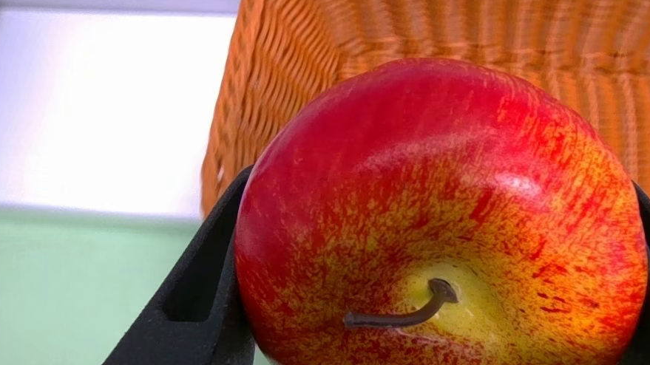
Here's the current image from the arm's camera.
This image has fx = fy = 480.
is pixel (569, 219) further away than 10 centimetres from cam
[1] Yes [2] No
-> [2]
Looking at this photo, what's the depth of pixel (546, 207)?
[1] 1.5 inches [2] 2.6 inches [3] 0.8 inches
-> [2]
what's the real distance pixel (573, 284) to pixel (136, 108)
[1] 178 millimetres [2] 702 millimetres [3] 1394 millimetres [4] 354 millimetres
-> [4]
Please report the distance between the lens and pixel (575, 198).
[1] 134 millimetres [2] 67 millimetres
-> [2]
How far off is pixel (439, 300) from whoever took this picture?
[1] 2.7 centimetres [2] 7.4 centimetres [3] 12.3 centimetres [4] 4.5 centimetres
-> [2]
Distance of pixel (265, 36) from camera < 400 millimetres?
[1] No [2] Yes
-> [2]
